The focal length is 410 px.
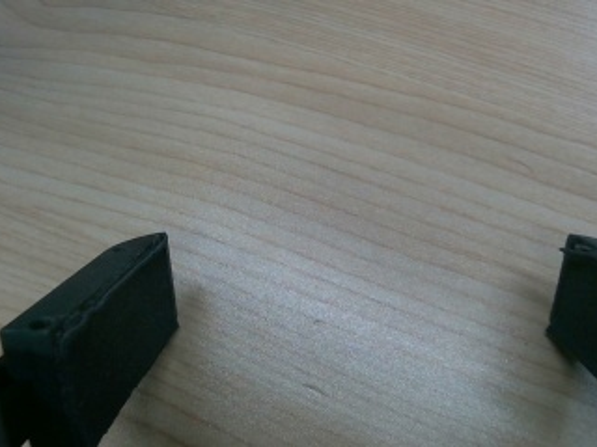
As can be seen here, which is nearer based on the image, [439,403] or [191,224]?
[439,403]

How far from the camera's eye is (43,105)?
0.442ft

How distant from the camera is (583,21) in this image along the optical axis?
14.0cm

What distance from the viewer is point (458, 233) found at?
105 mm

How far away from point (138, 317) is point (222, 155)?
60 mm

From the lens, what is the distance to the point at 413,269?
102 millimetres

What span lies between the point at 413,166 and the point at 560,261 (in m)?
0.046

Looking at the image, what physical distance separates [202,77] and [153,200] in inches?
1.88

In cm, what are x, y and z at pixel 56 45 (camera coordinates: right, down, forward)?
(-8.5, -6.3, 14.7)

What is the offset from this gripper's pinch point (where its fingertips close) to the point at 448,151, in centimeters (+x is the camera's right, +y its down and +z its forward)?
(2.8, -3.0, 0.6)

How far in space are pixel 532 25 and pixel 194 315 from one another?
0.492 feet

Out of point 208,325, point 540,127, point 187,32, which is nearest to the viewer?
point 208,325

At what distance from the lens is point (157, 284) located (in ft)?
0.263

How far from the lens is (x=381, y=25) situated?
144mm

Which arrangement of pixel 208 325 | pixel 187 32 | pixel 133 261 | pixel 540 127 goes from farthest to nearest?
pixel 187 32 > pixel 540 127 > pixel 208 325 > pixel 133 261

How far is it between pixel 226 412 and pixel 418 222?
0.066 metres

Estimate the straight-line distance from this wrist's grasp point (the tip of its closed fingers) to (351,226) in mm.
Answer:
9

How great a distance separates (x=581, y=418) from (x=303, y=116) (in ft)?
0.348

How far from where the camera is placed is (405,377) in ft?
0.296

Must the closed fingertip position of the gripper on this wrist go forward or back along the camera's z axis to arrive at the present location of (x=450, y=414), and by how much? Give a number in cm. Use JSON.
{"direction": "back", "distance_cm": 2.6}

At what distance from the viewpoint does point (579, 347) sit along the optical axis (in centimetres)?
7.5

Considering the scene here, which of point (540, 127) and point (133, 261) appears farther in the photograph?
point (540, 127)

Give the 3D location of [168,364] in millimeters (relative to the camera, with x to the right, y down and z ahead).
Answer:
(-30, 33, 95)

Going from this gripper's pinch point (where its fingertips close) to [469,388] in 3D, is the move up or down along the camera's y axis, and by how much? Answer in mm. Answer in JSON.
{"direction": "down", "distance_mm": 29}

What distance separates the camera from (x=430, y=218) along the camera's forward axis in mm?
108

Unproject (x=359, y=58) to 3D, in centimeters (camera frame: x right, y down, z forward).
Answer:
(2.1, -5.6, 13.7)

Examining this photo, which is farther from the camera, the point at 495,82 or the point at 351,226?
the point at 495,82
